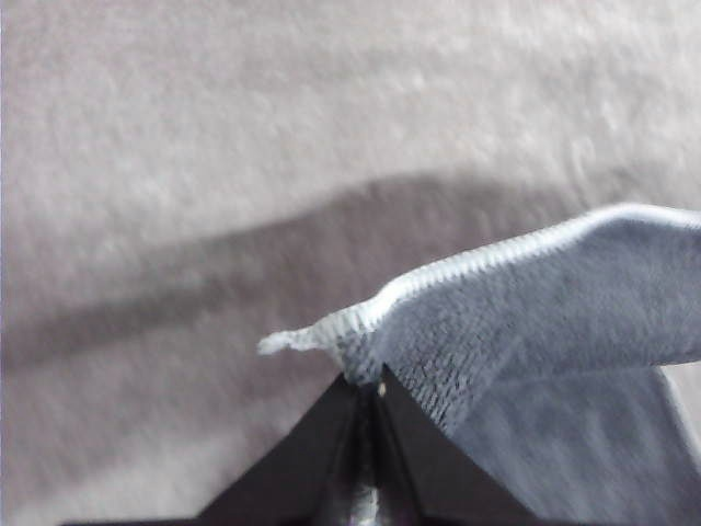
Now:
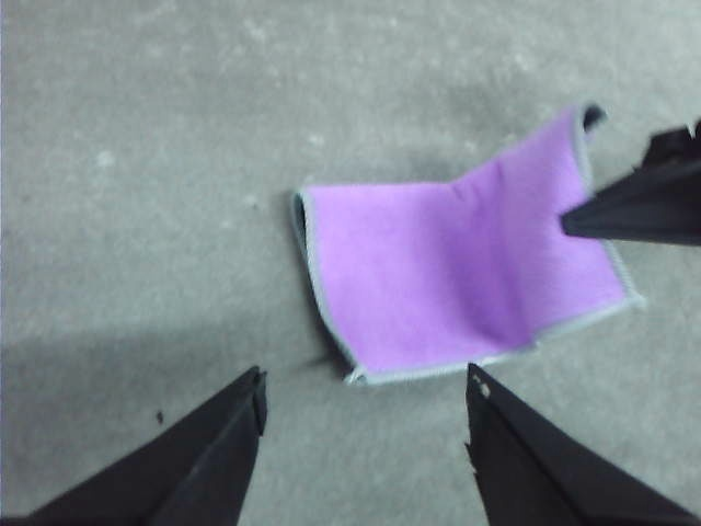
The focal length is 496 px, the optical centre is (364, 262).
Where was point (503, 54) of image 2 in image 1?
[582, 104]
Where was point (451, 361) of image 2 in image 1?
out of view
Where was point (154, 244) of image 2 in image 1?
out of view
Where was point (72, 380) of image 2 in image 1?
out of view
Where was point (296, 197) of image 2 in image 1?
out of view
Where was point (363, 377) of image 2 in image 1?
out of view
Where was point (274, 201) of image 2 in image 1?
out of view
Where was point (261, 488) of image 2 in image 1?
out of view
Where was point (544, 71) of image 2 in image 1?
[635, 123]
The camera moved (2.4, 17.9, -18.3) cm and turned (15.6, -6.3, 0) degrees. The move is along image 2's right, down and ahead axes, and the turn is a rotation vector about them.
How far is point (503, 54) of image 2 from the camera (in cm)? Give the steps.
Same point in image 1: (582, 104)
Lens distortion: small
Without the rotation = (582, 104) rotated by (-15.6, 6.3, 0) degrees = (638, 240)
Disparity in y = 240 - 54 = 186 px
Pixels from centre = 240 - 262 = -22 px
Depth = (focal length · move down - pixels from centre · move ahead) / disparity = (496 · 17.9 - (-22) · (-18.3)) / 186 = (8878.4 - 402.6) / 186 = 8475.8 / 186 = 45.6 cm
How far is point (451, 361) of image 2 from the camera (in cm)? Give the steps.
Same point in image 1: out of view, so can't triangulate
Depth by eye ≈ 29.5 cm
